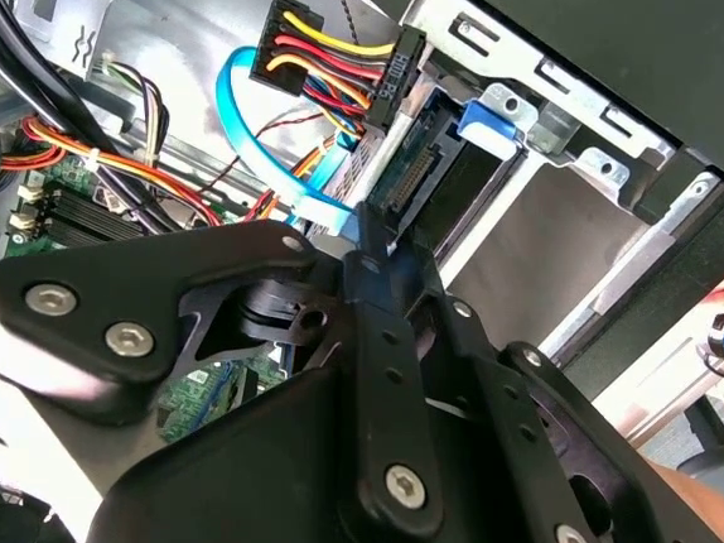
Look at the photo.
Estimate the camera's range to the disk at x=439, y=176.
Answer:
That's 0.154 meters.
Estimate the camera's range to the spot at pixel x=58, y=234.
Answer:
That's 0.298 meters.
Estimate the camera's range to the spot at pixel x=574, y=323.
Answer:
That's 0.165 meters.
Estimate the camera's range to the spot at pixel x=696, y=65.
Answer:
That's 0.119 meters.
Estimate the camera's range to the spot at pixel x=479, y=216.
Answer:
That's 0.160 meters.
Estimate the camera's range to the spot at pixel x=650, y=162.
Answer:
That's 0.139 meters.
